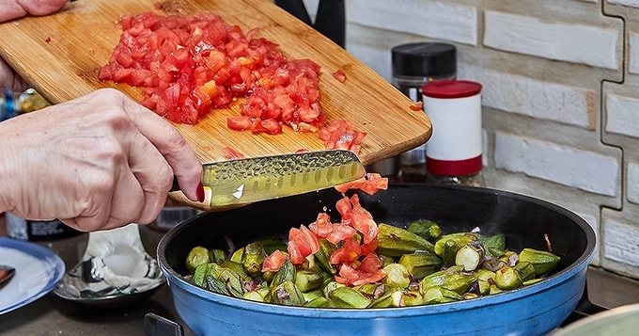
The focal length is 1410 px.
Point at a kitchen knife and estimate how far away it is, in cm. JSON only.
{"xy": [276, 176], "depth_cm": 110.4}
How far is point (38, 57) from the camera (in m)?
1.275
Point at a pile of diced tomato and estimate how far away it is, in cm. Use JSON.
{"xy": [221, 76], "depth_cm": 126.0}
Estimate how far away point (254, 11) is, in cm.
138.8
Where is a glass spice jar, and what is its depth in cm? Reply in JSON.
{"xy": [411, 85], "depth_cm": 142.6}
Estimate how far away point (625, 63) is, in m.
1.294
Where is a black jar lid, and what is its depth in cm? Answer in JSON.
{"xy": [424, 59], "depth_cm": 140.1}
